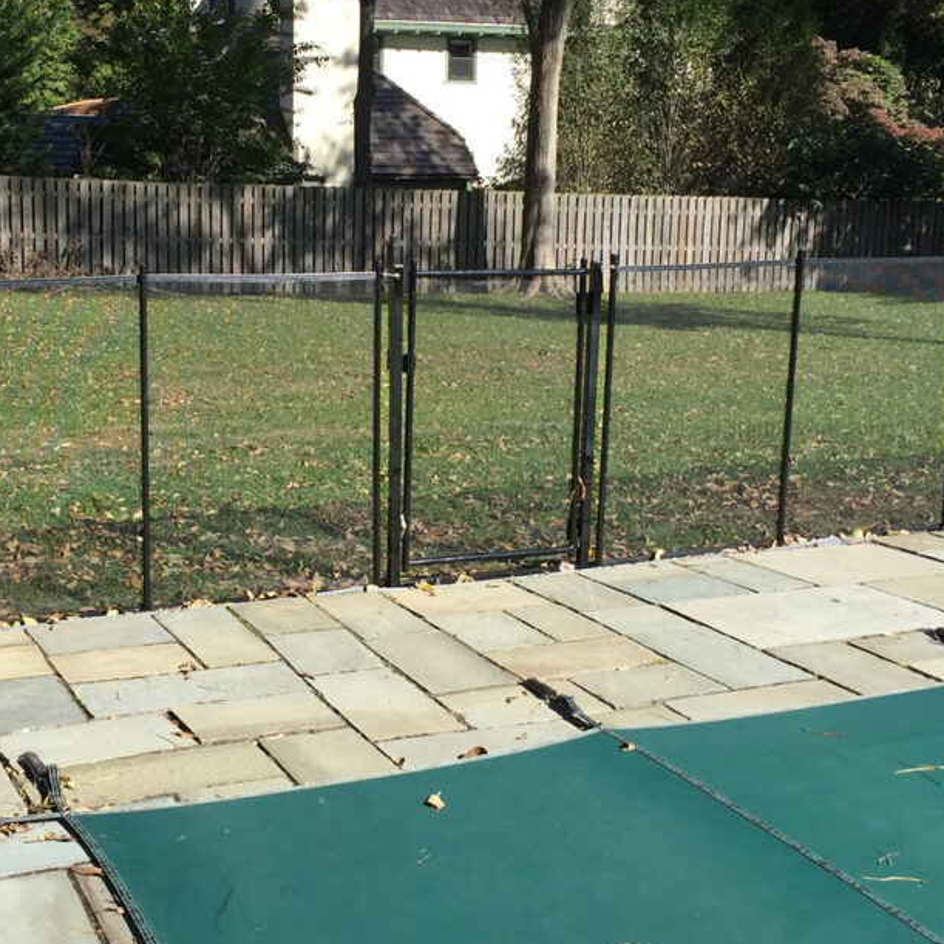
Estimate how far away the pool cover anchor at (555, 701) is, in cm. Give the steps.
Edges: (527, 678), (595, 729)
Real size ~ 32.0 cm
Apparent size = sqrt((595 - 527)**2 + (729 - 678)**2) = 85 px
Focal length ~ 1350 px
Distance from the camera = focal length * real size / apparent size = 1350 * 32.0 / 85 = 508.2 cm
